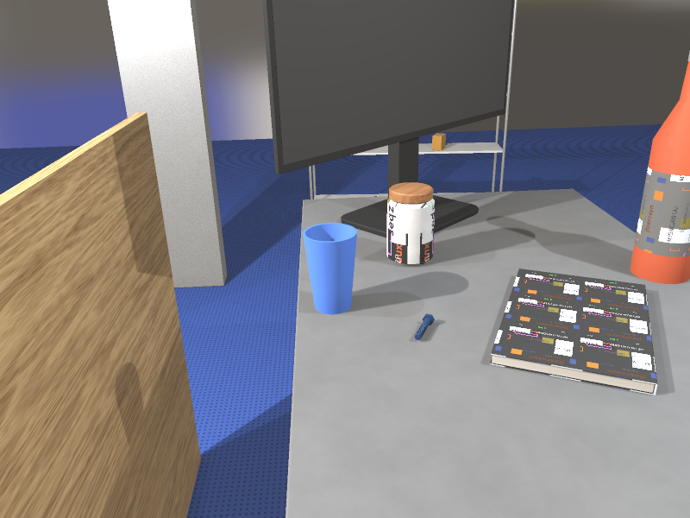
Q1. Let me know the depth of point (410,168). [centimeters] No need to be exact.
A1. 105 cm

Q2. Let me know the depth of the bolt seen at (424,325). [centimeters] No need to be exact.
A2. 70 cm

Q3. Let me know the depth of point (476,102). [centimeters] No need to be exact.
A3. 113 cm

